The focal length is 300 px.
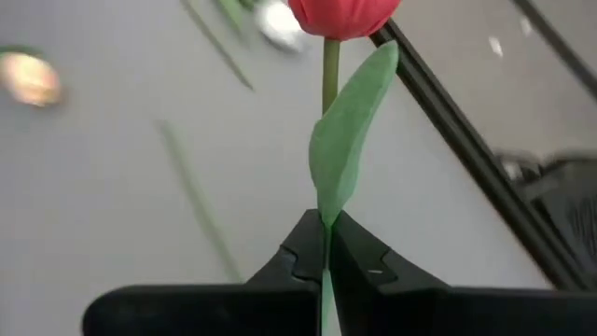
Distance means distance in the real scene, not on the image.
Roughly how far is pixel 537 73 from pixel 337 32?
5.029ft

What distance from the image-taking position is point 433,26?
1.239 m

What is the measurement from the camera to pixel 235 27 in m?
0.304

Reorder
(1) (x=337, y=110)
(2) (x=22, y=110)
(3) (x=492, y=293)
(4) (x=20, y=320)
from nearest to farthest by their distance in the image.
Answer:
(3) (x=492, y=293) < (1) (x=337, y=110) < (4) (x=20, y=320) < (2) (x=22, y=110)

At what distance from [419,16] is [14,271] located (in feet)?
4.700

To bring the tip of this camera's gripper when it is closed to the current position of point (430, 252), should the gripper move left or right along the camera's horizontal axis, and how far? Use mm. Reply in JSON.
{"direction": "right", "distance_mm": 106}

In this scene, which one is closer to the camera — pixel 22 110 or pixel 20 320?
pixel 20 320

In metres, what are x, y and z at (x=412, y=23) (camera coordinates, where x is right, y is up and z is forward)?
(0.465, 0.602, 1.236)

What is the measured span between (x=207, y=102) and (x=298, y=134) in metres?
0.093

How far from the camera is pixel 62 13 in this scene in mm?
304

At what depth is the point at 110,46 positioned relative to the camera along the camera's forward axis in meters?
0.299

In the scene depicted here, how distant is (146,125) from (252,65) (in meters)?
0.117

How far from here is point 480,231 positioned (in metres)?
0.272

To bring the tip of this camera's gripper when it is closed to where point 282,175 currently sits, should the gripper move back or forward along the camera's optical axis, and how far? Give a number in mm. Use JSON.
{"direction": "forward", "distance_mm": 170}

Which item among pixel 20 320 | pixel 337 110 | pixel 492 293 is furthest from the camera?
pixel 20 320

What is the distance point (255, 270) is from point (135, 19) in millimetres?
277

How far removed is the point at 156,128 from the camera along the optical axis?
285 mm

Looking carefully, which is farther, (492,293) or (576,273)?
(576,273)

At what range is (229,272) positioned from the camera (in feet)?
0.864

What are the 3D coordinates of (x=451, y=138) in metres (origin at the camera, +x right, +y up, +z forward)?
(0.143, 0.029, 0.284)

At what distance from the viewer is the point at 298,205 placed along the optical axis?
0.274m

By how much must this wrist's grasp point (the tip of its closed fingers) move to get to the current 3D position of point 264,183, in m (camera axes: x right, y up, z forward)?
(-0.043, 0.006, 0.168)

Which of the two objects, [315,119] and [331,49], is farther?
[315,119]

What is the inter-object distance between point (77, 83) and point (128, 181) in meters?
0.113

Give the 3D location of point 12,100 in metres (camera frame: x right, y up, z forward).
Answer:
(-0.278, 0.066, 0.288)

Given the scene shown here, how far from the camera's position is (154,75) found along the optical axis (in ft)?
0.965

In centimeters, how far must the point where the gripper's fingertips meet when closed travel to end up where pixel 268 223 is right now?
16.9
